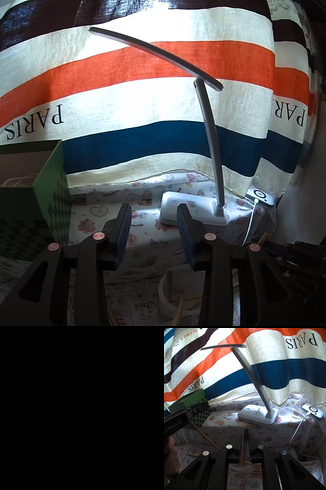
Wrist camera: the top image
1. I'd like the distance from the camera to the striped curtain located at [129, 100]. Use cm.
23.0 cm
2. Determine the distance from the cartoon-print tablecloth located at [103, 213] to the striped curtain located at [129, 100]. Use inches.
7.9 in
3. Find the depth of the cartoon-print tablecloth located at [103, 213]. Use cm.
25.5 cm
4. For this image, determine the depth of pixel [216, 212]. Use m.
0.267 m
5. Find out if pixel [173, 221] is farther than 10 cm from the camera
yes
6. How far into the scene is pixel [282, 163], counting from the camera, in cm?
23.9 cm
